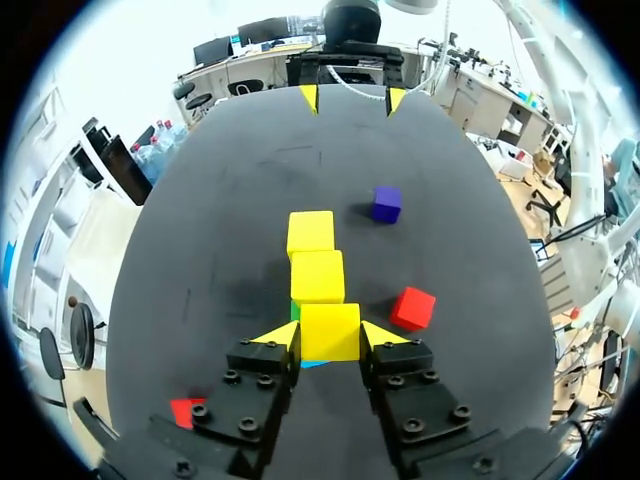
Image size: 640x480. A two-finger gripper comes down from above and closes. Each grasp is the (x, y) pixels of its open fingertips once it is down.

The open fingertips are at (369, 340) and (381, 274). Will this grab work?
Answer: No

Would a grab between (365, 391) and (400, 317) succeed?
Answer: No

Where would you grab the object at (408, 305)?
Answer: [[384, 302], [431, 321]]

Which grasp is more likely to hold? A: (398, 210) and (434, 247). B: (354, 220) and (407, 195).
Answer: B

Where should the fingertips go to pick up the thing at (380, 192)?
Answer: [[363, 206], [405, 211]]

